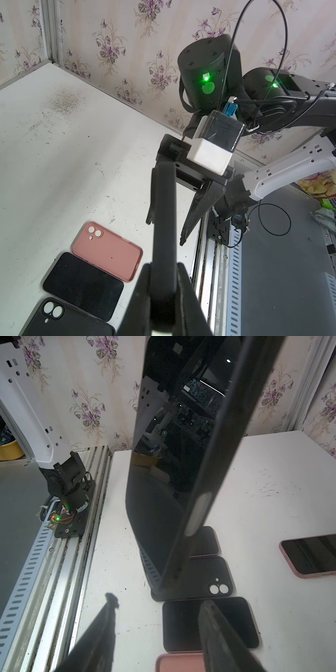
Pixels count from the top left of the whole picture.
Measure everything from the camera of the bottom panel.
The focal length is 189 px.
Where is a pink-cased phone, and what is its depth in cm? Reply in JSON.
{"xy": [327, 555], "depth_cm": 36.7}
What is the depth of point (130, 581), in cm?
37.7
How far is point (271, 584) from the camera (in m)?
0.350
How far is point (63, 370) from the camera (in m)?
0.593
